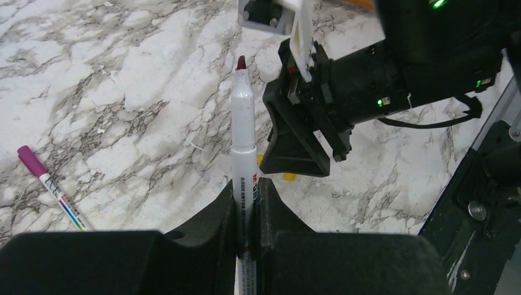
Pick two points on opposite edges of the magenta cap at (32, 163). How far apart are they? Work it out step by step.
True span ≈ 4.0 cm
Edge pixels: (20, 147), (41, 175)
Span in pixels = √((41 - 20)² + (175 - 147)²) = 35 px
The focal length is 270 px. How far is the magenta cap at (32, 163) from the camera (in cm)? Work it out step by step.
Depth = focal length × true span / span in pixels = 270 × 4.0 / 35 = 30.9 cm
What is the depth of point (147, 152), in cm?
33.5
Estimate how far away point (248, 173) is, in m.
0.102
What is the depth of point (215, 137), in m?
0.359
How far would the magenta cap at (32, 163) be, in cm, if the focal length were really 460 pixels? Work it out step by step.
Depth = focal length × true span / span in pixels = 460 × 4.0 / 35 = 52.6 cm
